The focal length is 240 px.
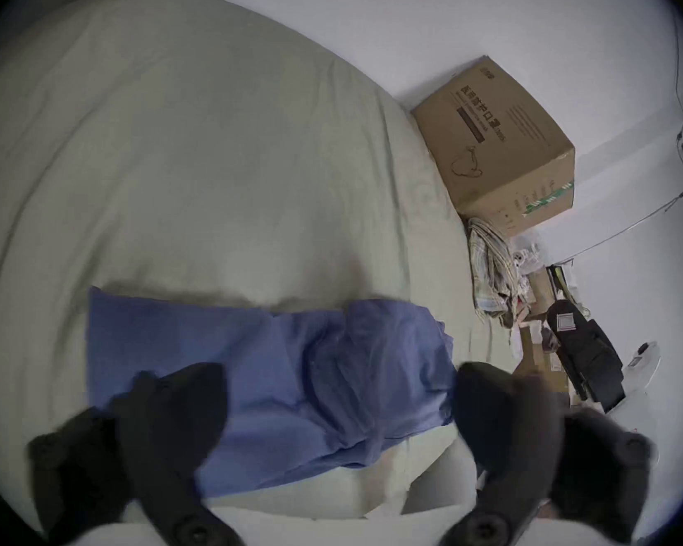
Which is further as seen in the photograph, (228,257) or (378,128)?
(378,128)

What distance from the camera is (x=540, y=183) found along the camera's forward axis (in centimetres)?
58.3

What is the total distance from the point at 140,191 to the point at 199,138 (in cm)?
9.5

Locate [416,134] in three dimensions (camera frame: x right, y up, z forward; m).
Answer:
(0.296, 0.533, 0.779)

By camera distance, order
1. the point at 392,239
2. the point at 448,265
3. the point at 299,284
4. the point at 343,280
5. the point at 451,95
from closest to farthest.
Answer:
the point at 299,284 < the point at 343,280 < the point at 392,239 < the point at 448,265 < the point at 451,95

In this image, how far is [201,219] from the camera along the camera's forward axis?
0.182m

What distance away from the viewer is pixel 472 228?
717 mm

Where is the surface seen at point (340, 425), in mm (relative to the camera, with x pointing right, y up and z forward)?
(0, -130, 175)

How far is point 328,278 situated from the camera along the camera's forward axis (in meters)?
0.257

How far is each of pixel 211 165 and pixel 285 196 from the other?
90 mm

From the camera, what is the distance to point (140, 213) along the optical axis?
14.4 centimetres

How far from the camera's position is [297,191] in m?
0.269

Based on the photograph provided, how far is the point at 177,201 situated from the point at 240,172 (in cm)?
7.9

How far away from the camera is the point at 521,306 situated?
103.2 cm

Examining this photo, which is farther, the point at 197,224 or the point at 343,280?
the point at 343,280

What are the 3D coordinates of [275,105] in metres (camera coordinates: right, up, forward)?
(-0.104, 0.262, 0.297)

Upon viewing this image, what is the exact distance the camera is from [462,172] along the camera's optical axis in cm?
72.9

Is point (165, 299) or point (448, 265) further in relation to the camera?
point (448, 265)

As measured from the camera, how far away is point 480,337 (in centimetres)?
50.5

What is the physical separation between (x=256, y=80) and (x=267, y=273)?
0.339 metres

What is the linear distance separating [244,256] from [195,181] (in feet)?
0.299

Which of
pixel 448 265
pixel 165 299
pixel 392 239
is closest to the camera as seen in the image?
pixel 165 299

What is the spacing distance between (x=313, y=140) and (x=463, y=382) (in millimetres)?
363
